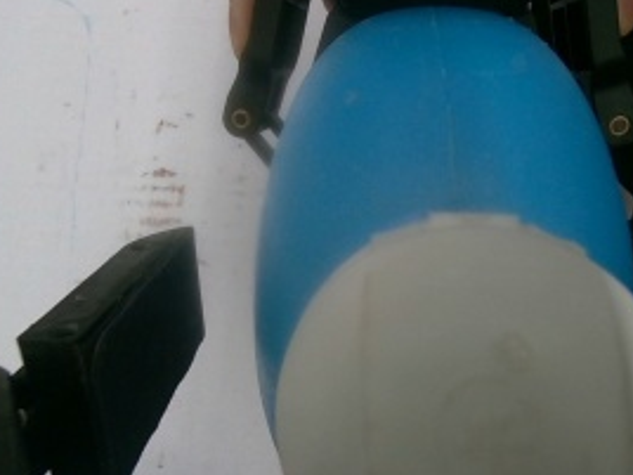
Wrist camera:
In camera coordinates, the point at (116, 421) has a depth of 0.08 m.
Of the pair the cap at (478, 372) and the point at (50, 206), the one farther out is the point at (50, 206).
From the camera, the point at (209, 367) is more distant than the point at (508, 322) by 0.30 m.
